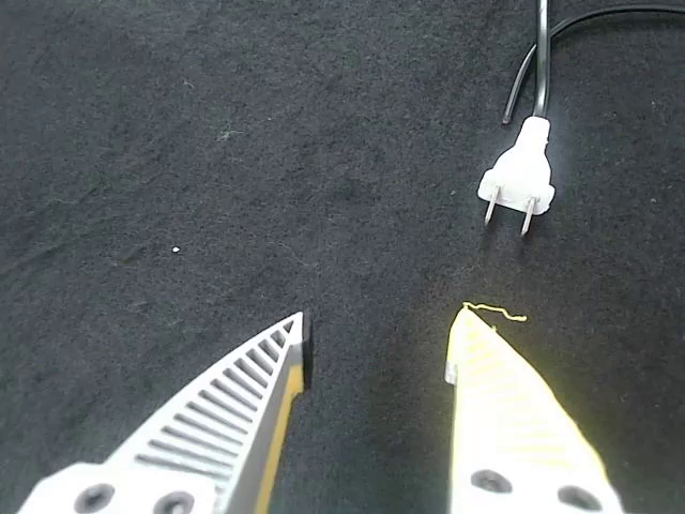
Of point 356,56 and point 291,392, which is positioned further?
point 356,56

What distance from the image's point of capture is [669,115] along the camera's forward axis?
0.618 feet

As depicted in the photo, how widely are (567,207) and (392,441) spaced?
103 mm

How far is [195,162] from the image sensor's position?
18.8 cm

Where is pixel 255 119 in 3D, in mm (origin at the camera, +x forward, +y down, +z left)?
(194, -52, 30)

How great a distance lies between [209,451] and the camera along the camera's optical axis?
0.277 feet

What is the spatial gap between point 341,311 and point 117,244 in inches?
3.34

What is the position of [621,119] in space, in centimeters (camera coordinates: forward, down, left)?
(18.8, -5.1, -11.2)

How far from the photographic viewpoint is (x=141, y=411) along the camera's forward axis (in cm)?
15.6

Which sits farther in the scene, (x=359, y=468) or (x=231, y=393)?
(x=359, y=468)

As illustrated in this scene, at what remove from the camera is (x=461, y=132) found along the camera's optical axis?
0.617 feet

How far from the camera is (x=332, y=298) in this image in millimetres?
167

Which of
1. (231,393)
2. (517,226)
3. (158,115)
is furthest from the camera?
(158,115)

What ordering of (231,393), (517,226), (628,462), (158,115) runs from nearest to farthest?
1. (231,393)
2. (628,462)
3. (517,226)
4. (158,115)

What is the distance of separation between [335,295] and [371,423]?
0.141 feet

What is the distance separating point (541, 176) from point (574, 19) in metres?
0.086

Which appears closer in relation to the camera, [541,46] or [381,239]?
[381,239]

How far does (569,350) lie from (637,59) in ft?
0.417

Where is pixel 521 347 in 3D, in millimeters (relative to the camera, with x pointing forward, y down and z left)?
(159, 31, -62)

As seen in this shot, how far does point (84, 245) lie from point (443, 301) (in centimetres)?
12.9

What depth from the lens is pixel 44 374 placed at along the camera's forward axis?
0.161 metres

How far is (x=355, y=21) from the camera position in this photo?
0.210m

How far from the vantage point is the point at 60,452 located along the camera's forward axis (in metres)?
0.152
